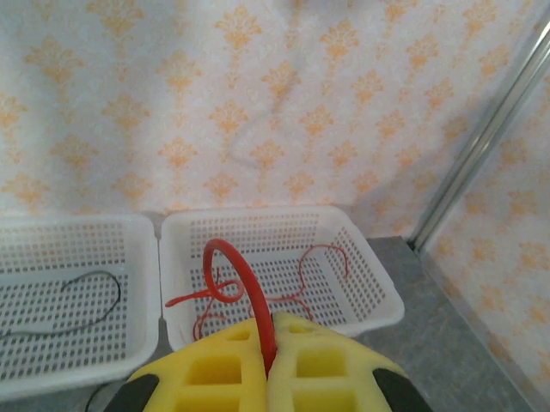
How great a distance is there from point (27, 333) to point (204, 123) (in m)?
0.39

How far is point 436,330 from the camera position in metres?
0.62

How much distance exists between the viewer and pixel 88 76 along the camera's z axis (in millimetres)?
415

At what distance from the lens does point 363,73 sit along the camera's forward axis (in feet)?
1.68

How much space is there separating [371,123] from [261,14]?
0.856 feet

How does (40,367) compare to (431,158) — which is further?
(431,158)

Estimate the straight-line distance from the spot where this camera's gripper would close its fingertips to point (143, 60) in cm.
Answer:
42.3

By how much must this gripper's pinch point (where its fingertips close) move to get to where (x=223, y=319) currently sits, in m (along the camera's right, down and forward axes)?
(-0.078, 0.150, 0.456)

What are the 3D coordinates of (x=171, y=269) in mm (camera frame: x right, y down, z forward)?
(-146, 93, 495)

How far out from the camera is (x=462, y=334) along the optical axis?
0.62m

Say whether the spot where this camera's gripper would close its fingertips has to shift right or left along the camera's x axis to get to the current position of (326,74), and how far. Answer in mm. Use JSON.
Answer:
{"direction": "right", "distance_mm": 80}

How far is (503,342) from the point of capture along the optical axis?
2.109 feet

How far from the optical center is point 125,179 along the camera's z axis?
1.715 feet

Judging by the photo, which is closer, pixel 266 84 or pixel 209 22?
pixel 209 22

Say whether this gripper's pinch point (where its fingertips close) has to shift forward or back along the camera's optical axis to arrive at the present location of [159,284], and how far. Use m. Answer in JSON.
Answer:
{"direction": "forward", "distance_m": 0.376}

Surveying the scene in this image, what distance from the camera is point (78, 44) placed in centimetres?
38.9

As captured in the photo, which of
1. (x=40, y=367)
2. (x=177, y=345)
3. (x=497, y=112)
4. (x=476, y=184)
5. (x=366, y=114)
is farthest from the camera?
(x=476, y=184)

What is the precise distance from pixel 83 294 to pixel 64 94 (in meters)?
0.31

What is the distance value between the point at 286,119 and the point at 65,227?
387 millimetres

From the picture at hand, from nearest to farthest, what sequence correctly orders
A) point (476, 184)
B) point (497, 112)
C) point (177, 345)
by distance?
point (177, 345)
point (497, 112)
point (476, 184)

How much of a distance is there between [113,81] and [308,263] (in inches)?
18.24

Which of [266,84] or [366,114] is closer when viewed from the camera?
[266,84]

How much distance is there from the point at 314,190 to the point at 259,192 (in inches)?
4.35

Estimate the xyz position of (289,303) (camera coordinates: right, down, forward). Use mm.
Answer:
(32, 171, 597)

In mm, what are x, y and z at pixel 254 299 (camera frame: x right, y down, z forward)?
(-4, 22, 79)

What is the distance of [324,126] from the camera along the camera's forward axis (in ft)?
1.83

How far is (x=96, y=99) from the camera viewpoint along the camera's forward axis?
434 mm
